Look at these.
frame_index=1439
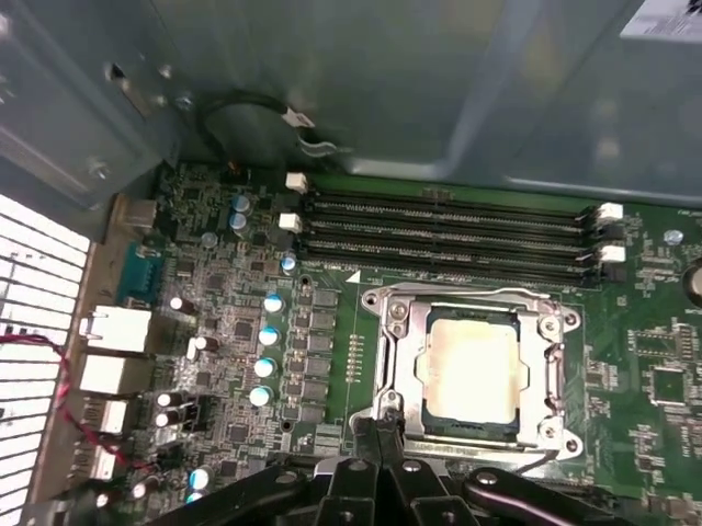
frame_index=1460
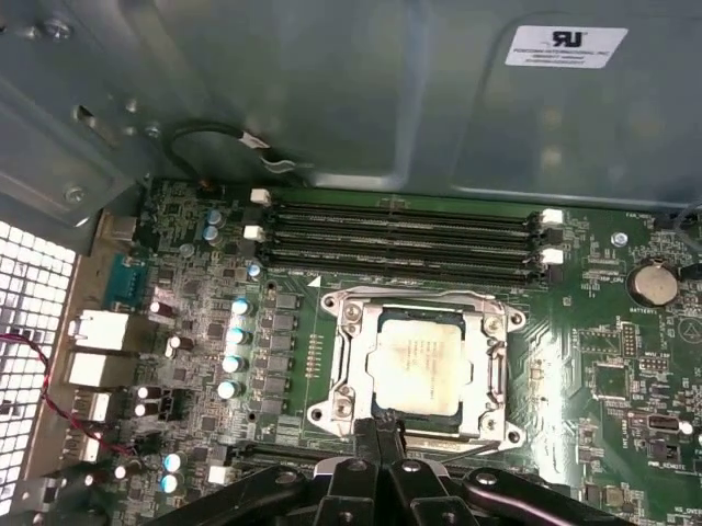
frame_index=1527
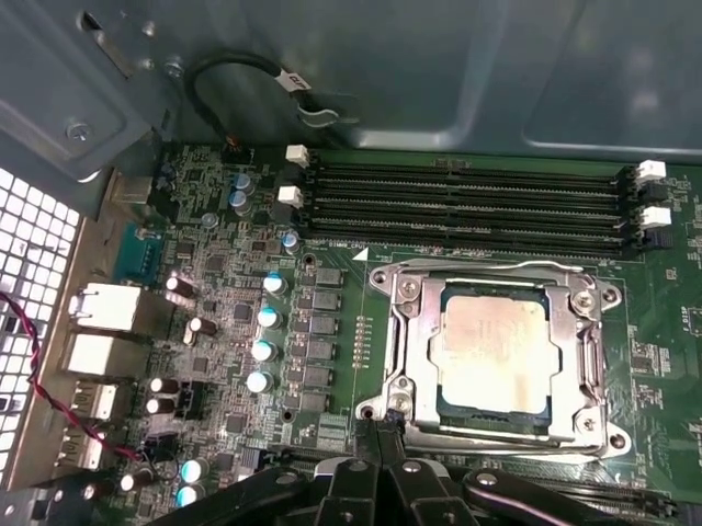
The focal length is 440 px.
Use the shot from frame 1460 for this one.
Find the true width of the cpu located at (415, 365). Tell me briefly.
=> Around 4.8 centimetres across.
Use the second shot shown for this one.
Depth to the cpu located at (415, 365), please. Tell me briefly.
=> 21.0 centimetres.
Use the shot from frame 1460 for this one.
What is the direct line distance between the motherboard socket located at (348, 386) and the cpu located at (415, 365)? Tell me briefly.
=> About 3.4 centimetres apart.
